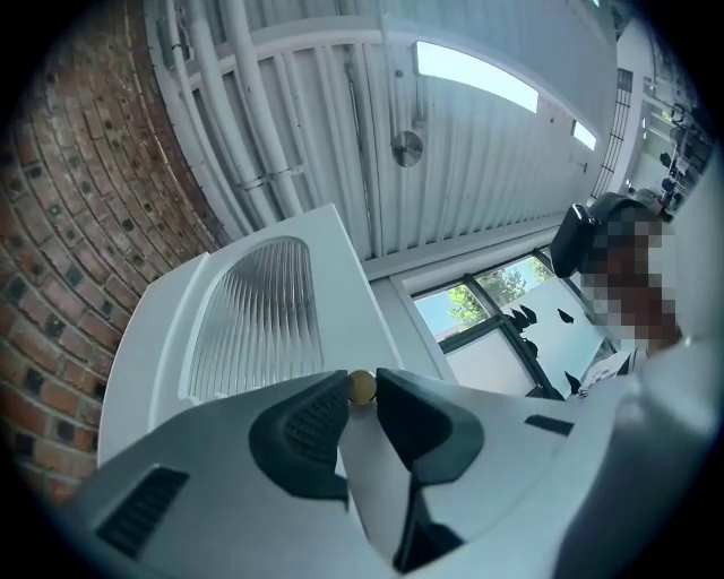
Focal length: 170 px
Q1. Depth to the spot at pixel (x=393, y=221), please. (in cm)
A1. 157.4

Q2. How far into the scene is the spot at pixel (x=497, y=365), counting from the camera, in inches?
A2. 56.5

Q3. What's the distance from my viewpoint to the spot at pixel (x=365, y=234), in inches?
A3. 63.7

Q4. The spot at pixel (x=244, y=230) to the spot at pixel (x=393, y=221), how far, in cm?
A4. 125.1

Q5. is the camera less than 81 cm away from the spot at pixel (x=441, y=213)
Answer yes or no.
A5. No.

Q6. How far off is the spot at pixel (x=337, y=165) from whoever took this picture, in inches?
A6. 43.1

